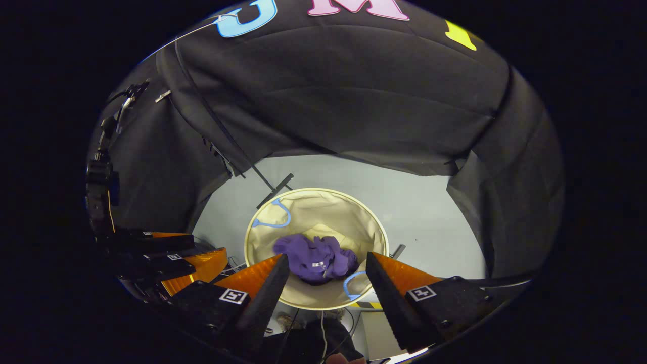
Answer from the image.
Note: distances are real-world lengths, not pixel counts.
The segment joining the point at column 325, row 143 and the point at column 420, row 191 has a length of 62.1 cm.
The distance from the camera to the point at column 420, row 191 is 80.9 cm.
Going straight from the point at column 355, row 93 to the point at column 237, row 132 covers 69.0 cm.
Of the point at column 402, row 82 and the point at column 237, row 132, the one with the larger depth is the point at column 237, row 132.
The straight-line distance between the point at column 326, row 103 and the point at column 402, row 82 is 33.6 cm.
